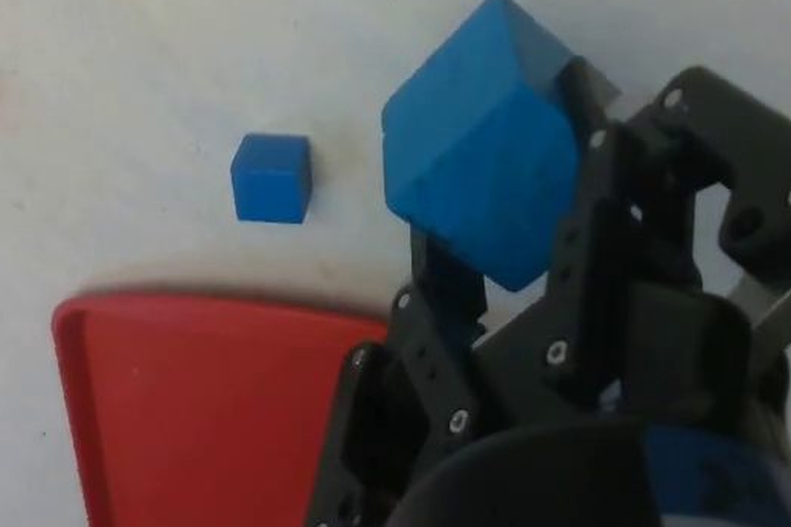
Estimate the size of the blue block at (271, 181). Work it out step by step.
True size ~ 3.8 cm
Edge pixels: (271, 134), (271, 221)
Size in the image = 221 - 134 = 87 px
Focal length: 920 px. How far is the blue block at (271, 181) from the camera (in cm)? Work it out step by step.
Depth = focal length * true size / size in the image = 920 * 3.8 / 87 = 40.2 cm
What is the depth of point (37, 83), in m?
0.410
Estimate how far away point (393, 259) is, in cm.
44.4
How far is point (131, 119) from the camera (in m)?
0.414
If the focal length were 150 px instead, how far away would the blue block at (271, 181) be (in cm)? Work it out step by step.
Depth = focal length * true size / size in the image = 150 * 3.8 / 87 = 6.6 cm
